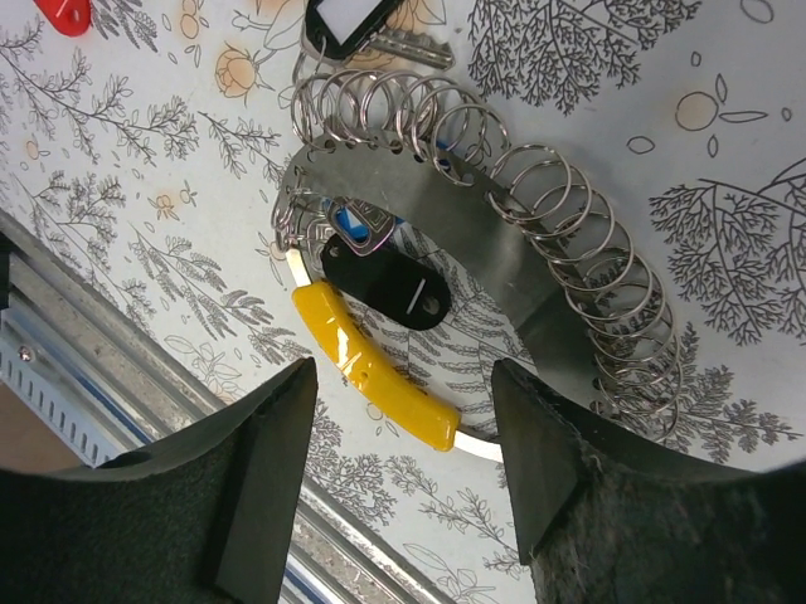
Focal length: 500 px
Which direction should a lid resting on the key at column 343, row 28 be shifted in the image to cover the red tag at column 66, row 19 instead, right or left?

left

If the photo were cut vertically halfway between the red tag at column 66, row 19 and the key at column 343, row 28, would the red tag at column 66, row 19 be on the left or right piece?

left

